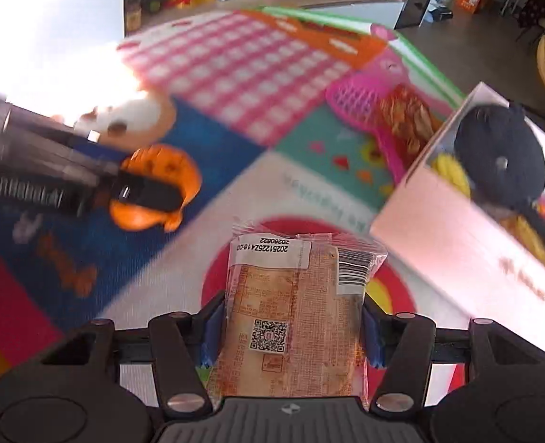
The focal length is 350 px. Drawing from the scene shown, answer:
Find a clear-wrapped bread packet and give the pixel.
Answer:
[291, 322]

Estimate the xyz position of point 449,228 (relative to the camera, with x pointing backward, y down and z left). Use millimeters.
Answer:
(-190, 4, -103)

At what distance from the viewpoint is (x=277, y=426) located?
0.051 metres

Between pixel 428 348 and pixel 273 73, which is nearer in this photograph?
pixel 428 348

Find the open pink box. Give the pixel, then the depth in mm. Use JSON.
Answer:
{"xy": [466, 255], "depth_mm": 191}

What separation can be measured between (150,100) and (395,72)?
0.993ft

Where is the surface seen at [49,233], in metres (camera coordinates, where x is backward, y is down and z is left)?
(-0.198, 0.008, 0.146)

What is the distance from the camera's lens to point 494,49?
7.484 feet

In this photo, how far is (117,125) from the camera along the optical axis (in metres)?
0.265

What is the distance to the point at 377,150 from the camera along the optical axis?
0.992ft

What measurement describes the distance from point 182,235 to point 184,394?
0.545 ft

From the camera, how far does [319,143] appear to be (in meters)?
0.293

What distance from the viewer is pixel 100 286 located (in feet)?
0.616

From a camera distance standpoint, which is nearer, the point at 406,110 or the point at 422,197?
the point at 422,197

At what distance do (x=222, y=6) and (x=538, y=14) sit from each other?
132.85 inches

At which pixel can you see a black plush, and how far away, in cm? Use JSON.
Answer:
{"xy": [500, 153], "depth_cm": 22.3}

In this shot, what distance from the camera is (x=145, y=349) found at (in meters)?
0.087

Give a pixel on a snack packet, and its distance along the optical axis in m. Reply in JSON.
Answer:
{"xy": [409, 120], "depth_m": 0.288}

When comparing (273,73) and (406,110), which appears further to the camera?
(273,73)

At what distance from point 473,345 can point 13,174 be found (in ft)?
0.508

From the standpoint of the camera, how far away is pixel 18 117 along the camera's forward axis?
15.2cm
